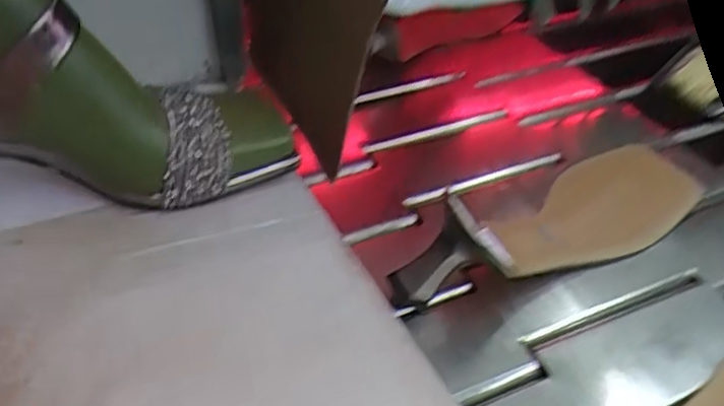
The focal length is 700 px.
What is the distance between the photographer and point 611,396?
35.5 cm

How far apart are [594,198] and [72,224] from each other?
0.319 meters

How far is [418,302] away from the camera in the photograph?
38.9 cm

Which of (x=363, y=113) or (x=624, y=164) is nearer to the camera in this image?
(x=624, y=164)

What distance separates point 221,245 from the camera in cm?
35.3

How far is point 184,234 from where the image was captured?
35.7 centimetres

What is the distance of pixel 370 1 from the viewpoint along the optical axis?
0.327 metres

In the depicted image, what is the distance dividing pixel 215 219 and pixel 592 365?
0.213m

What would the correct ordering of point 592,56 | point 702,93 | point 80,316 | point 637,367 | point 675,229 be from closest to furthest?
point 80,316
point 637,367
point 675,229
point 702,93
point 592,56

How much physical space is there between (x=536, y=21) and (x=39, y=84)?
0.391 meters

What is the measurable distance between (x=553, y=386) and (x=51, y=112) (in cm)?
28.7

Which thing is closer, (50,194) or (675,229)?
(50,194)

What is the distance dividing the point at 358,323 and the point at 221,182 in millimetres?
113

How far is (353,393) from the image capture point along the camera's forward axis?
279 millimetres

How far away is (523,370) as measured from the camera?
1.211ft

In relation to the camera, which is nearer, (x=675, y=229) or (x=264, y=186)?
(x=264, y=186)

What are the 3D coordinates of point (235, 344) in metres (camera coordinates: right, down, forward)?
(-0.054, 0.061, 0.301)

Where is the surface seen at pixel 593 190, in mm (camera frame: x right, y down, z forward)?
(155, -8, 468)

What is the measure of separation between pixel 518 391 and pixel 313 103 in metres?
0.199

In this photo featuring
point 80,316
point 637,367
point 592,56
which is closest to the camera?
point 80,316

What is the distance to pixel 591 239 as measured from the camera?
0.436 m

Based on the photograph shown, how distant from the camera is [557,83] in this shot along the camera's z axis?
0.622 metres

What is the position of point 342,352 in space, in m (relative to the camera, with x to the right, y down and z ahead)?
(-0.008, 0.063, 0.295)
